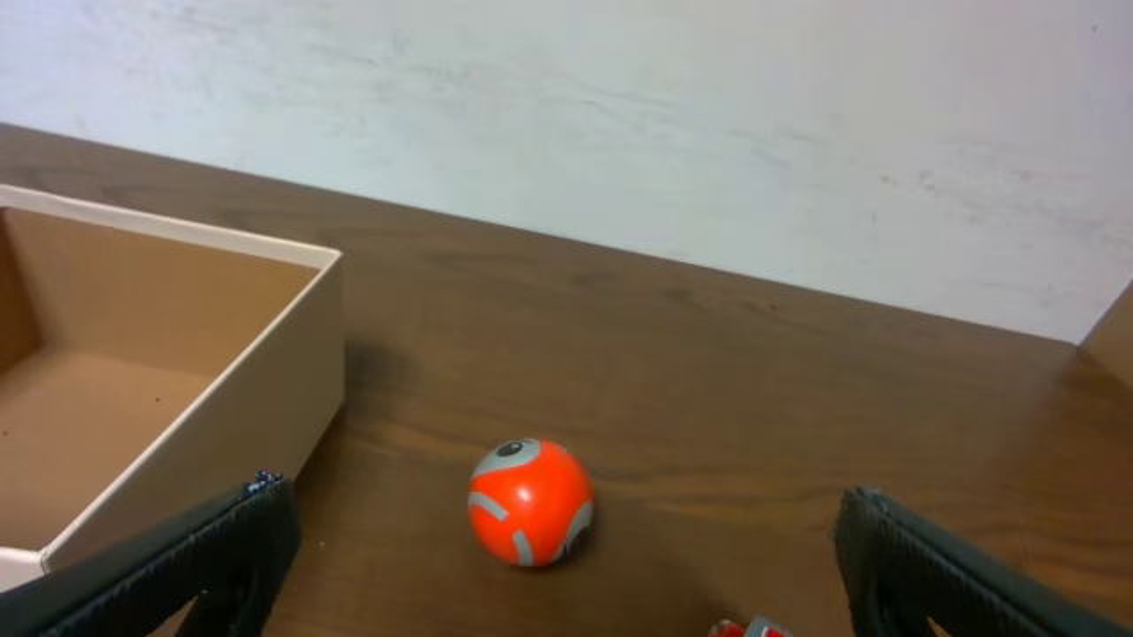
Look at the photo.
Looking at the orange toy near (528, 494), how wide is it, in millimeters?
I'd say 56 millimeters.

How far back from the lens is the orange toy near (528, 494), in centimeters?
Somewhere near 24.7 centimeters.

